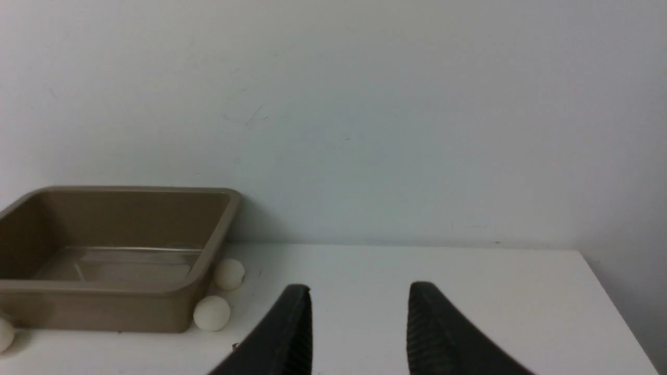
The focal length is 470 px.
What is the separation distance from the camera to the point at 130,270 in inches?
25.46

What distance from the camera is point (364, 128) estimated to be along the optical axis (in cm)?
61.8

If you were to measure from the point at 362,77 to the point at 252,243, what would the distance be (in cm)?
29.6

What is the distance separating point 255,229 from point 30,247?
0.960 feet

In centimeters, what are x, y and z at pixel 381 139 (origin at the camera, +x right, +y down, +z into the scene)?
(5.0, -7.5, 62.5)

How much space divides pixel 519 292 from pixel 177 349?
1.371 feet

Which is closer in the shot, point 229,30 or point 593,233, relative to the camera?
point 229,30

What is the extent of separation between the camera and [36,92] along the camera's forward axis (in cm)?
61.2

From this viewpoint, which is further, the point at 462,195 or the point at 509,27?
the point at 462,195

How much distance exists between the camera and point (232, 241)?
71.3cm

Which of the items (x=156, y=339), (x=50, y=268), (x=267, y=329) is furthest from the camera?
(x=50, y=268)

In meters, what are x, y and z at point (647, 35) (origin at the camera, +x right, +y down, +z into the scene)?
(0.352, -0.187, 0.548)

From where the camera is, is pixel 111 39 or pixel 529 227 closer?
pixel 111 39

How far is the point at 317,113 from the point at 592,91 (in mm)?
341

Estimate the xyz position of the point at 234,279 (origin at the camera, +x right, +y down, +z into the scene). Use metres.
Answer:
(-0.138, 0.105, 0.596)

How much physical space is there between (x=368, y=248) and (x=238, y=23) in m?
0.350

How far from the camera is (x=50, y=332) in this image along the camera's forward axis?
546 mm

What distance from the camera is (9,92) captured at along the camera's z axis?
2.013ft

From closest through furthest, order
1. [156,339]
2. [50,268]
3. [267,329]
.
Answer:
[267,329] → [156,339] → [50,268]

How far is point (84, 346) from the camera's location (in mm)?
528

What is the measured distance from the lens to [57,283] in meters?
0.483

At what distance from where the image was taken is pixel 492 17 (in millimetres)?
545

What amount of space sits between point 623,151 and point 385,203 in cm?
31.7
